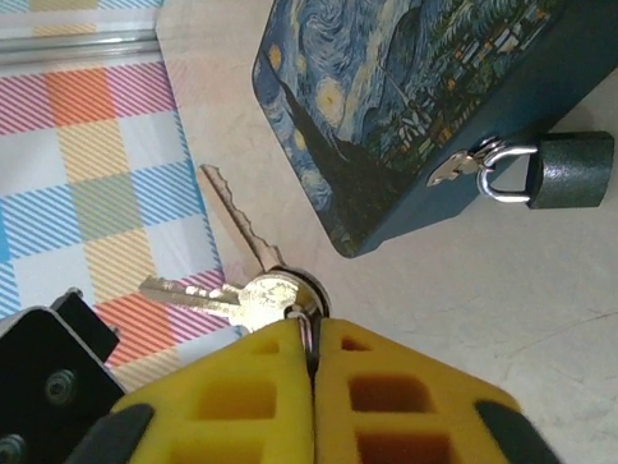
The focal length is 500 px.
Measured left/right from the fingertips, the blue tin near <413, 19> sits 36 millimetres right.
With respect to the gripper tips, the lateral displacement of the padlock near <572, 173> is 103 millimetres right.
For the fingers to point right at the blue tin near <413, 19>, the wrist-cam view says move up.
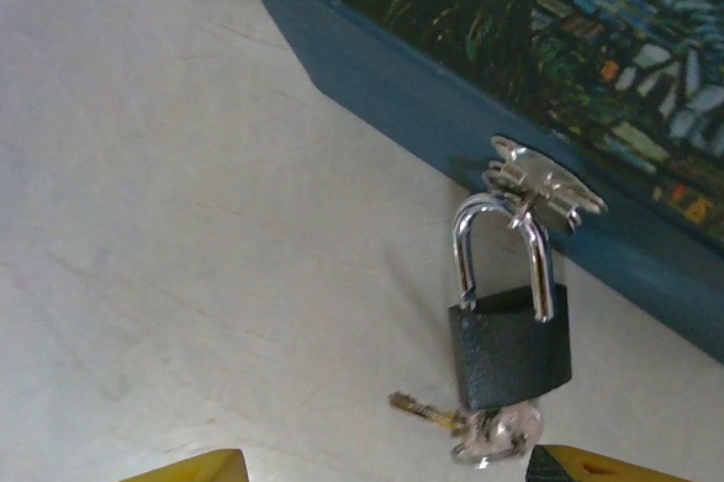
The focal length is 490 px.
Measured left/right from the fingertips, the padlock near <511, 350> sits 32 millimetres right.
